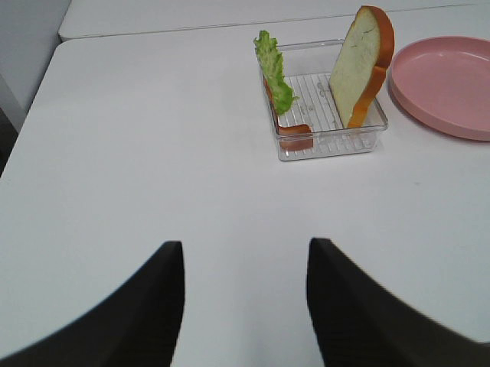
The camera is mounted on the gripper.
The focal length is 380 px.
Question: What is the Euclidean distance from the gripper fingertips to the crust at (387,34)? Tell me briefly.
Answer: The straight-line distance between the gripper tips and the crust at (387,34) is 14.9 inches.

